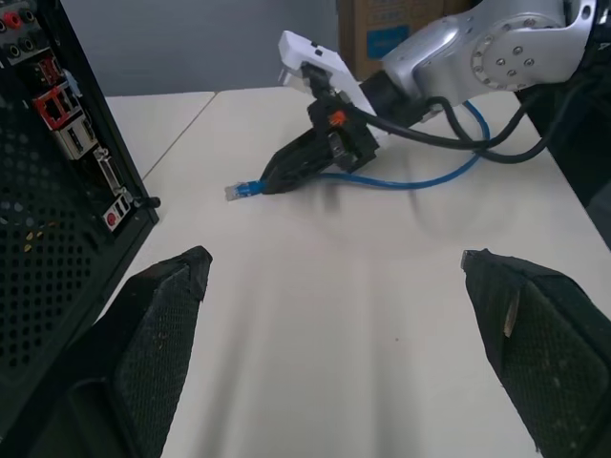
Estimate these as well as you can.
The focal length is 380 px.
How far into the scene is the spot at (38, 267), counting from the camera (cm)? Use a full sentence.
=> The distance between the lens and the spot at (38, 267) is 20.8 centimetres.
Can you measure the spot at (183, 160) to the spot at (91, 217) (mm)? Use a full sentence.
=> Taking depth into account, the spot at (183, 160) and the spot at (91, 217) are 166 millimetres apart.
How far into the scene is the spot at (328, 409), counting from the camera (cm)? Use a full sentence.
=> From the viewpoint of this photo, the spot at (328, 409) is 19.1 centimetres away.
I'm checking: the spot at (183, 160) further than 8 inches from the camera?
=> Yes.
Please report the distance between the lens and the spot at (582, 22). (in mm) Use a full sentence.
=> From where the picture was taken, the spot at (582, 22) is about 228 millimetres away.
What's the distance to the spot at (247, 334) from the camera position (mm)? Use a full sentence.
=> From the lens, the spot at (247, 334) is about 230 millimetres away.
